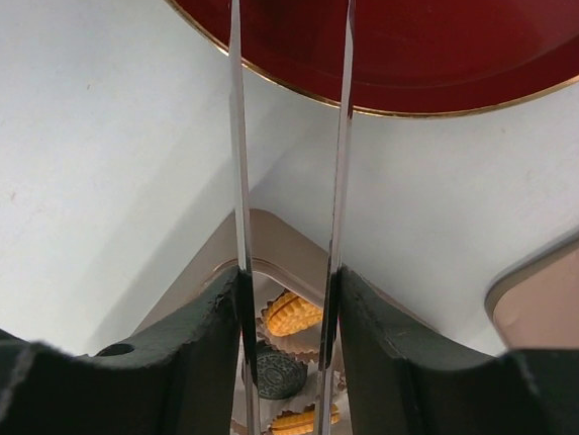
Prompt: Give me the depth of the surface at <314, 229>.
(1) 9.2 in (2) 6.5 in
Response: (1)

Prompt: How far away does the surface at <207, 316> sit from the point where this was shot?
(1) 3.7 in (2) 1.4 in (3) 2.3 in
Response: (1)

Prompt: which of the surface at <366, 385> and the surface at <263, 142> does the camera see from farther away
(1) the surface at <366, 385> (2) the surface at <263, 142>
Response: (2)

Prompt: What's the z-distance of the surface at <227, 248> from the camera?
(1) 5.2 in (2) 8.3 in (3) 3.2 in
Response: (2)

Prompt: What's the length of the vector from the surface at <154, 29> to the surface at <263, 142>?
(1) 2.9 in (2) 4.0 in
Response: (1)

